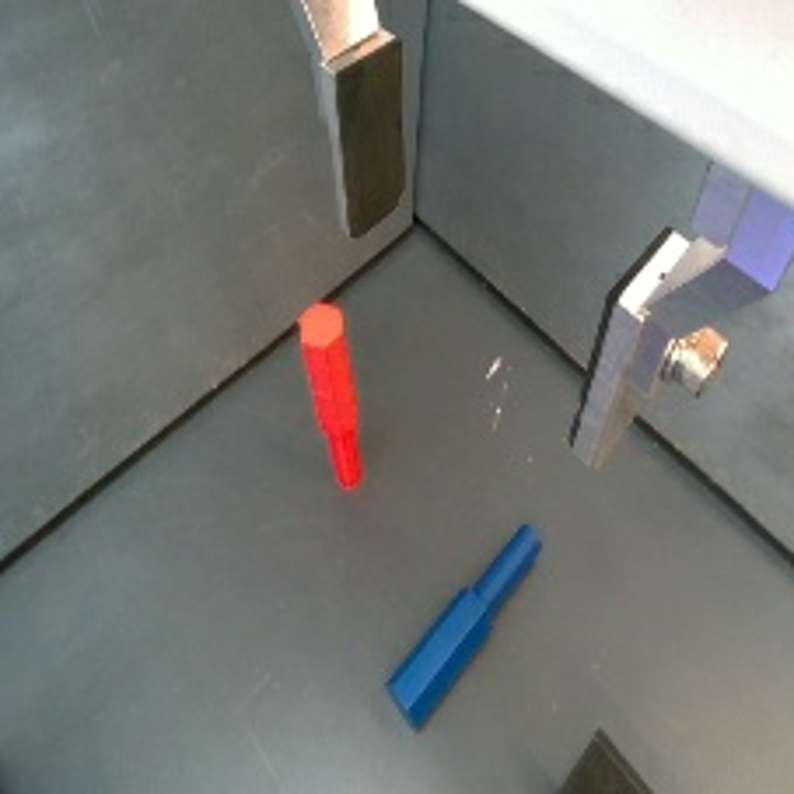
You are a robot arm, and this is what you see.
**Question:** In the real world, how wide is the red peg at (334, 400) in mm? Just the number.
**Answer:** 21

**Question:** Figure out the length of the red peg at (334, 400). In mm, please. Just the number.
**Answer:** 100

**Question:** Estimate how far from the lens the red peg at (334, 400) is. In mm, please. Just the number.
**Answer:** 276

